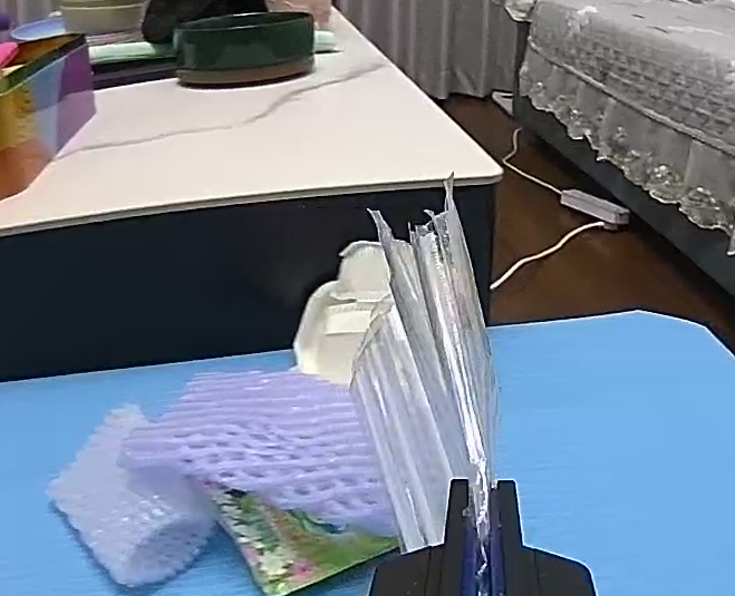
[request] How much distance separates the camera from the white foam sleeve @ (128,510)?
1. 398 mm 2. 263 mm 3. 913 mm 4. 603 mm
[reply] 2
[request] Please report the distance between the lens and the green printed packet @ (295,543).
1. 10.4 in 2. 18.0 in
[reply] 1
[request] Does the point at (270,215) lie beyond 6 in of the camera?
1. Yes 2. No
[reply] 1
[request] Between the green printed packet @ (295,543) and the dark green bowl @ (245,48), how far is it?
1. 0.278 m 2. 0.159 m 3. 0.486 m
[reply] 3
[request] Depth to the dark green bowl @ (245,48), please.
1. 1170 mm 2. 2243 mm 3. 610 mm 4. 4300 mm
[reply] 3
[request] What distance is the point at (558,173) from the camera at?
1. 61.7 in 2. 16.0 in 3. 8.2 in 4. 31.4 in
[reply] 1
